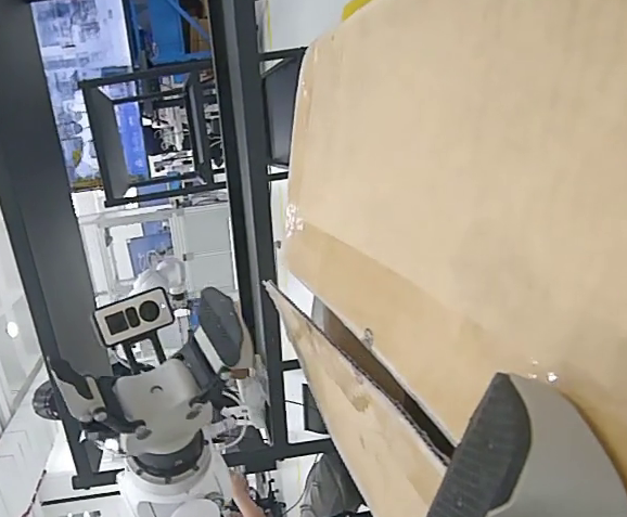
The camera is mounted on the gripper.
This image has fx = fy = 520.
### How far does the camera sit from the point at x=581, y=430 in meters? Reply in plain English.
From the lens, the point at x=581, y=430 is about 0.084 m away.

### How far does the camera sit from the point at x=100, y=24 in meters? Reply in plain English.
From the lens, the point at x=100, y=24 is about 2.742 m away.

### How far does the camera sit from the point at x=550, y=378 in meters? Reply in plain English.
From the lens, the point at x=550, y=378 is about 0.098 m away.

